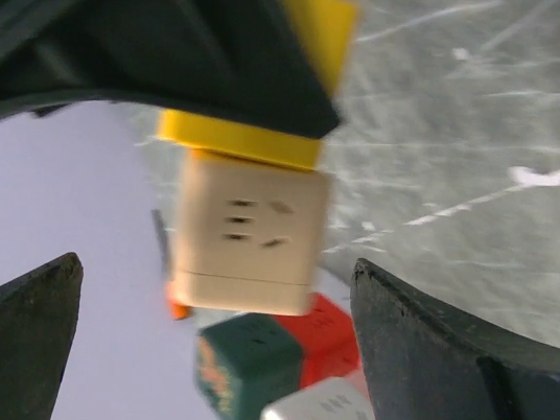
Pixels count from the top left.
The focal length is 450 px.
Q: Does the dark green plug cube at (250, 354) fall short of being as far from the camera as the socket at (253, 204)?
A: no
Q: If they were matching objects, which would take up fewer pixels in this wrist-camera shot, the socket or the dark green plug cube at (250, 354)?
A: the dark green plug cube
